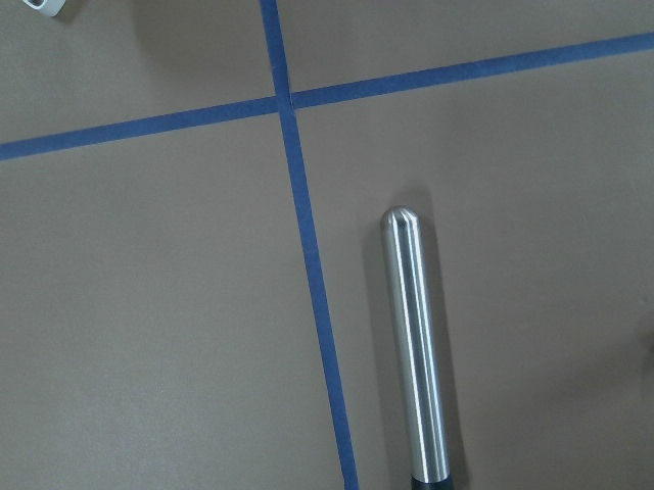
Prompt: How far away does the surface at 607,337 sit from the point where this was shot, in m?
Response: I'd estimate 0.304 m.

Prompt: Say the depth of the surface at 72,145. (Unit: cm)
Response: The surface at 72,145 sits about 29.0 cm away.

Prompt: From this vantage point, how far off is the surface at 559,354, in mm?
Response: Looks like 306 mm.

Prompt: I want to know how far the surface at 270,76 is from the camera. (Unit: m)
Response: Its depth is about 0.283 m.

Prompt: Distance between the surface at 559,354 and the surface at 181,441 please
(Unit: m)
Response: Roughly 0.255 m in a straight line.

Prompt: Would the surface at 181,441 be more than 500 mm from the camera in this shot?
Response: Nope.

